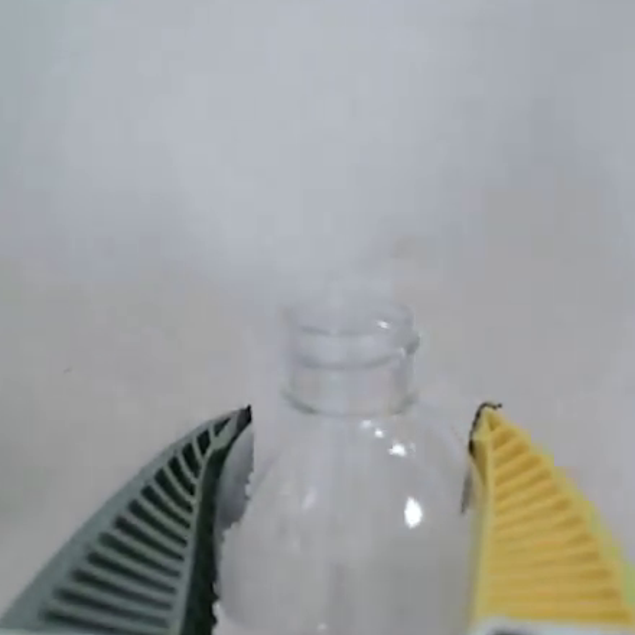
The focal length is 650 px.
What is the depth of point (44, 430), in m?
0.18
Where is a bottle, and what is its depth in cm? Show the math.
Position in the image: (344, 573)
Edges: (248, 483), (469, 486)
Size in the image = sqrt((469 - 248)^2 + (486 - 483)^2) = 221 px
Actual size ≈ 4.6 cm
Distance = focal length * actual size / size in the image = 650 * 4.6 / 221 = 13.5 cm
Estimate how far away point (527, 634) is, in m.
0.09
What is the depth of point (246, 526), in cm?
13.4
